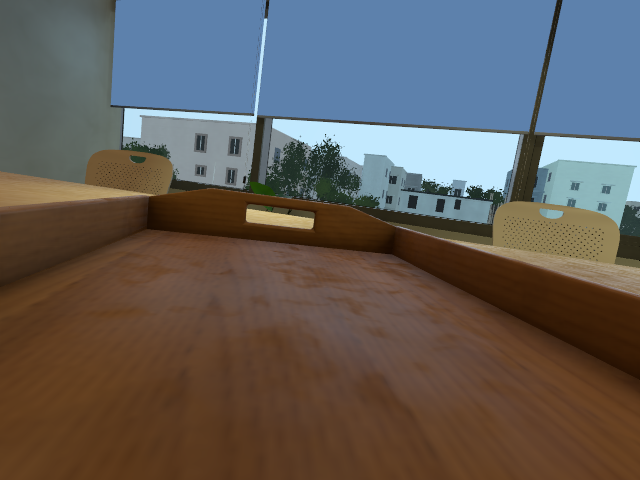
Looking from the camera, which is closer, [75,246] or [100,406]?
[100,406]

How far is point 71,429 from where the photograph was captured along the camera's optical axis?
8.0 centimetres

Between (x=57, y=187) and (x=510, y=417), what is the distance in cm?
104.2

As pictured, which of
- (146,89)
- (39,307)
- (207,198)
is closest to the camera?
(39,307)

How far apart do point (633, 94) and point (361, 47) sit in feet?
5.927

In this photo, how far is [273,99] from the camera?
9.516 ft

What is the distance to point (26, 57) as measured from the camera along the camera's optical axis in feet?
8.828

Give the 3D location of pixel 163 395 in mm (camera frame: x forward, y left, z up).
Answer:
(96, 45, -44)

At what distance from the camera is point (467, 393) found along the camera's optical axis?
0.120 m

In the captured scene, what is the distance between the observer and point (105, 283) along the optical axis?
181mm

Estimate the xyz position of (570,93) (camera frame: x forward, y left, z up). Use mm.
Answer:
(2195, -1633, 955)

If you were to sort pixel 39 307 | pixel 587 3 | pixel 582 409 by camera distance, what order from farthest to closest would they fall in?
pixel 587 3
pixel 39 307
pixel 582 409

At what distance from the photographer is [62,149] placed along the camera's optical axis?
3099 millimetres

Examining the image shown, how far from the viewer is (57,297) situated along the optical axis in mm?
154

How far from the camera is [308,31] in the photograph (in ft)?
9.016

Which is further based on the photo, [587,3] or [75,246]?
[587,3]

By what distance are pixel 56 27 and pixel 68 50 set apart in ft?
0.590

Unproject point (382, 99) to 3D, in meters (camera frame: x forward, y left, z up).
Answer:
(2.596, -0.482, 1.083)

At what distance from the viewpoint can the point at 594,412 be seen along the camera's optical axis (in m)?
0.119

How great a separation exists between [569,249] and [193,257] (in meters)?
1.349

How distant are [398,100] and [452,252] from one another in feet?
8.345

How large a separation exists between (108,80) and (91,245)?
4.130 metres
